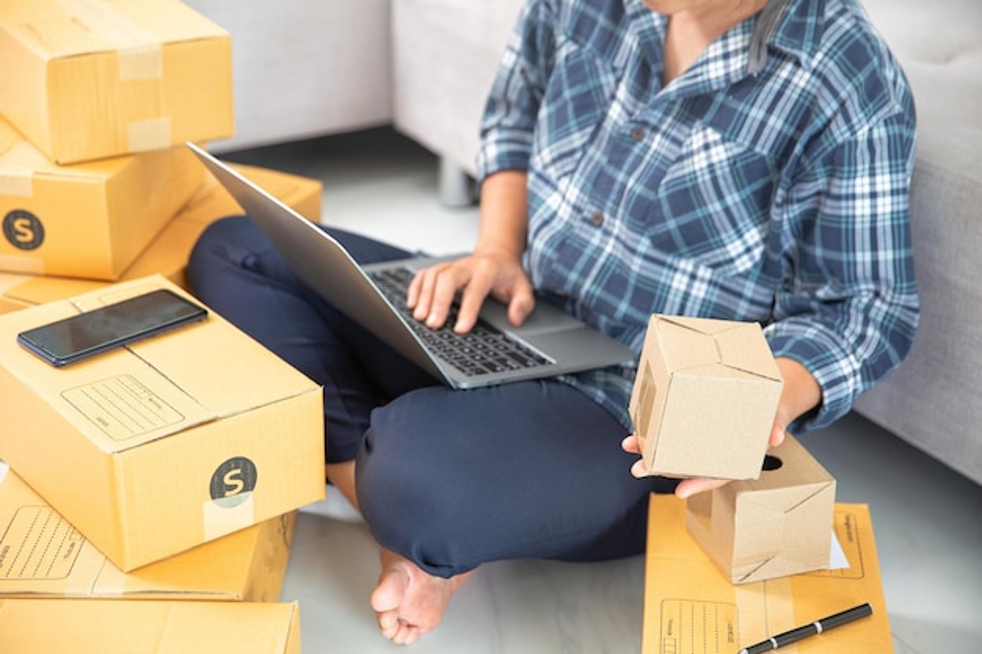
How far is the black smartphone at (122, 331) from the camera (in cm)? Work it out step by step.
Edge pixels: (32, 353), (194, 303)
Physical size parallel to the image plane ≈ 15.0 cm
Size in the image = √((194 − 32)² + (353 − 303)²) = 170 px
Focal length ≈ 1280 px
Depth = focal length × physical size ÷ size in the image = 1280 × 15.0 ÷ 170 = 112.9 cm
